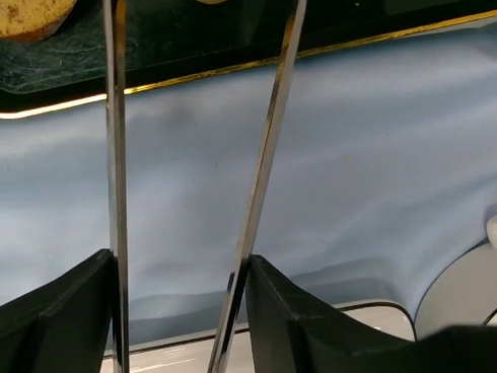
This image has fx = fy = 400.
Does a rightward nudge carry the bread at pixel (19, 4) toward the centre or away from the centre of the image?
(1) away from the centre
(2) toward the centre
2
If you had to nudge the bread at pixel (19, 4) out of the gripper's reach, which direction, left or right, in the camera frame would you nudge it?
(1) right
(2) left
2
